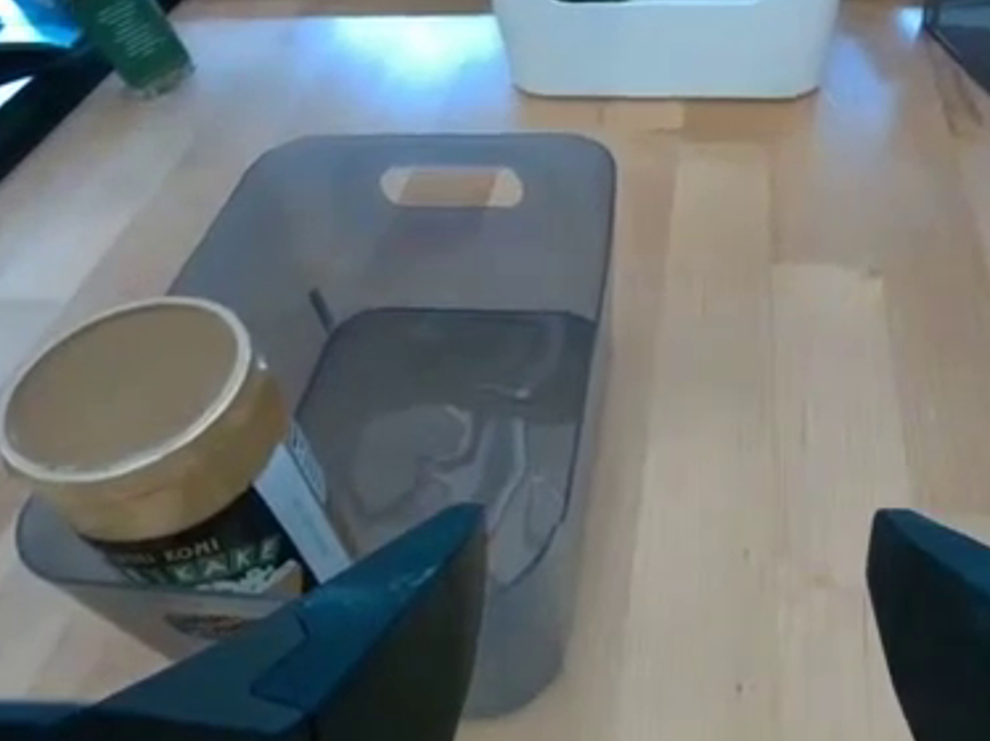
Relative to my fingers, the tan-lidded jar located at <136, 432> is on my left.
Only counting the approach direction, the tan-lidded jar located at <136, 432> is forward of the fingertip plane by 9.6 cm.
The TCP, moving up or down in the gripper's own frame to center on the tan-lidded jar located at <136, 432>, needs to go 2.3 cm down.
